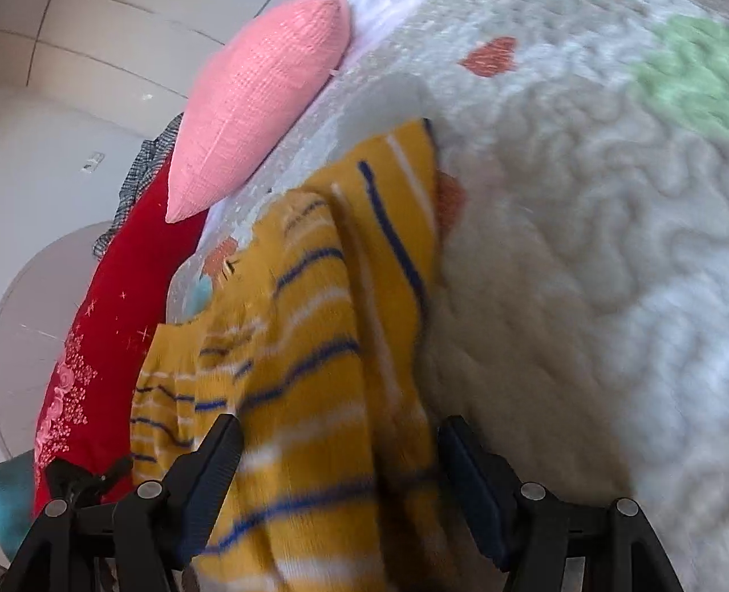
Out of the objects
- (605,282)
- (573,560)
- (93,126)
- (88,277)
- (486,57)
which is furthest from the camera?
(93,126)

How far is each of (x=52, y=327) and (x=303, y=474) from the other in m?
1.682

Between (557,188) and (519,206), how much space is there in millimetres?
18

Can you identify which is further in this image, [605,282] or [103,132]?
[103,132]

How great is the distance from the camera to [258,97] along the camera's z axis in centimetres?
36.9

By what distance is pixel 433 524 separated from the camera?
9.5 cm

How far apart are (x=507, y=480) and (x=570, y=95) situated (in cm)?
15.6

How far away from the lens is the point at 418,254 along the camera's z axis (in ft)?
0.485

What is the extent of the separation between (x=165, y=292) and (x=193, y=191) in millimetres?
251

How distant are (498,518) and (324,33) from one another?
16.99 inches

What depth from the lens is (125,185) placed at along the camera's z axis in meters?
0.964

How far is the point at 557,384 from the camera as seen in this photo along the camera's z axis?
0.093 metres

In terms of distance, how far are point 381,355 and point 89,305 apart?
26.73 inches

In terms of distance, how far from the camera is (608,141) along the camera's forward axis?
0.101m

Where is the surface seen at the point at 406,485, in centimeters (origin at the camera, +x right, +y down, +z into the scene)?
(1.5, 6.2, 10.3)

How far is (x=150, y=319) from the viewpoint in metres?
0.570

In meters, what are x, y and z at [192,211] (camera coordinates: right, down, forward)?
(-0.270, -0.140, 0.499)

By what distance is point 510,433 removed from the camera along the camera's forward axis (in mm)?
98

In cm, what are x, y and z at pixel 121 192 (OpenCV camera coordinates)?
(-82.8, -38.0, 96.1)

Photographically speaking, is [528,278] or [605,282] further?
[528,278]

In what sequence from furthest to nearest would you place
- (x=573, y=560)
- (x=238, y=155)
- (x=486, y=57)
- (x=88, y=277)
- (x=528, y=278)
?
(x=88, y=277), (x=238, y=155), (x=486, y=57), (x=528, y=278), (x=573, y=560)

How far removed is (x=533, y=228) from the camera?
11.9 centimetres

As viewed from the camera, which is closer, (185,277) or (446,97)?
(446,97)
